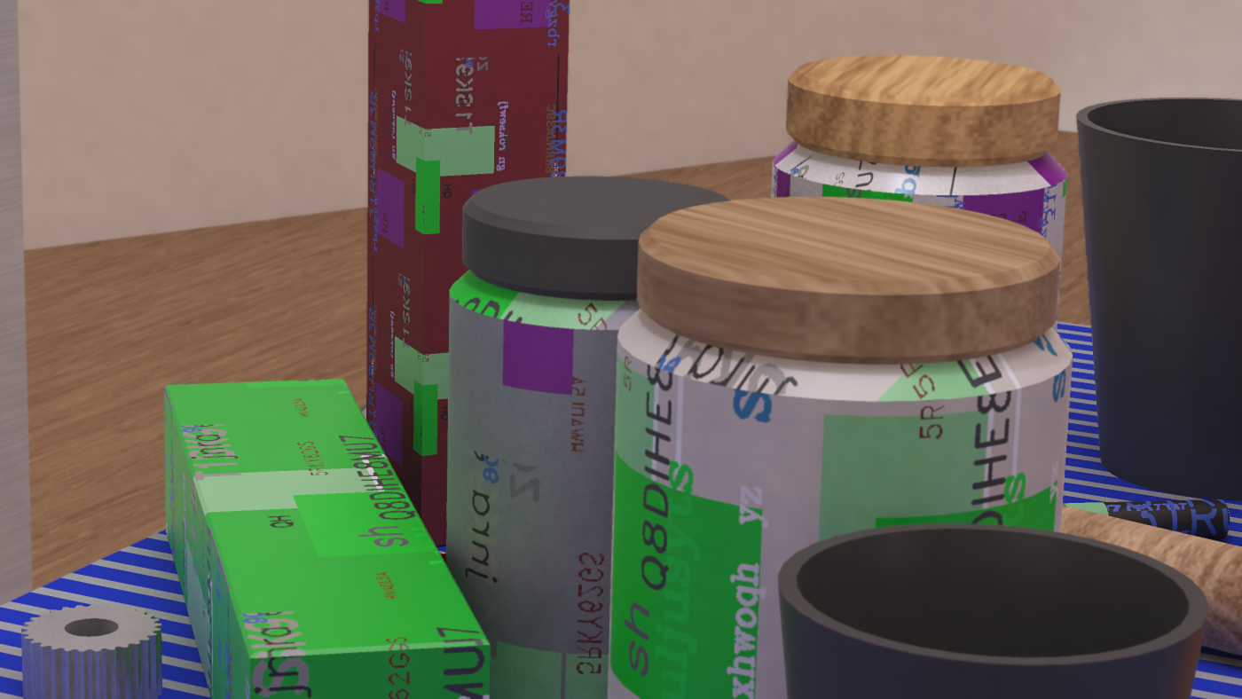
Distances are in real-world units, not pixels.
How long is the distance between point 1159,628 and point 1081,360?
481 mm

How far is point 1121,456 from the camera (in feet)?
2.624

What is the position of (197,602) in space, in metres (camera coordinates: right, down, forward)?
(-0.096, 0.058, 0.646)

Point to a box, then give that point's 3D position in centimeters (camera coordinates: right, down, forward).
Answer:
(308, 552), at (-6.5, 4.2, 59.6)

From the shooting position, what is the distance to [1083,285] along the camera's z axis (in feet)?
13.327

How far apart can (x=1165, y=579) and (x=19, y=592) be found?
32.98 inches

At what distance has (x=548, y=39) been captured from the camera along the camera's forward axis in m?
0.706

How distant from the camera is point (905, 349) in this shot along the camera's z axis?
1.611 feet

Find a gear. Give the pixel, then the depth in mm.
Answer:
(92, 654), 607 mm

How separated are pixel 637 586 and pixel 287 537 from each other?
0.366ft

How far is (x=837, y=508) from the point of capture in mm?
494

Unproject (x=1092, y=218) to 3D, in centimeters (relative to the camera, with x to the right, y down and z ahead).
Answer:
(13.1, -3.6, 78.9)

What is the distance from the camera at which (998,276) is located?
49.8cm

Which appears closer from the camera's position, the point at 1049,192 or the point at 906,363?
the point at 906,363

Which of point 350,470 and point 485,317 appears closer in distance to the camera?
point 485,317

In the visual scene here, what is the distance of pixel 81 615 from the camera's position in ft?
2.058

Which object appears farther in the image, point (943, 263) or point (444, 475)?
point (444, 475)

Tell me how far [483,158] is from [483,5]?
0.124ft

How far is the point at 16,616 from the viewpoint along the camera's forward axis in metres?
0.669
